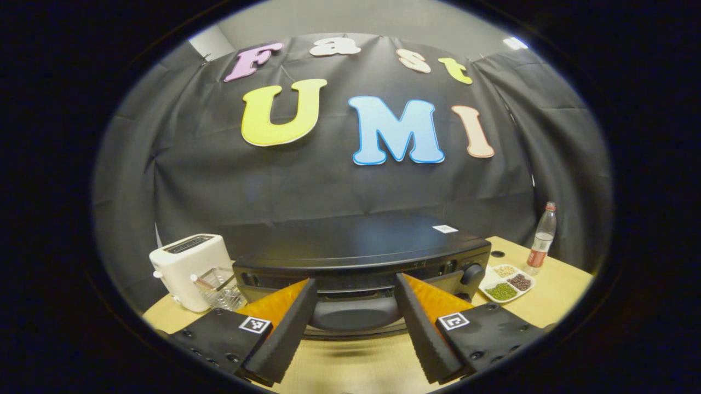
[request] whether the black electric oven at (361,247) is farther from the viewer than the surface at (221,247)
Answer yes or no.
[reply] no
[request] i need the depth for the surface at (224,152)
Round it.
[reply] around 20 inches
[request] Estimate the camera's range to the surface at (243,200). Round it.
[reply] around 21 inches
[request] Which has the lower depth value, the surface at (303,276) or the surface at (445,175)?
[reply] the surface at (303,276)
[request] Please report the distance between the lens and the surface at (451,188). Round it.
[reply] around 24 inches
[request] The surface at (271,268) is how far from the camera? Round it.
[reply] around 7 inches
[request] How far apart, point to point, are the black electric oven at (361,247) and the surface at (221,247)? Round it.
[reply] around 16 inches
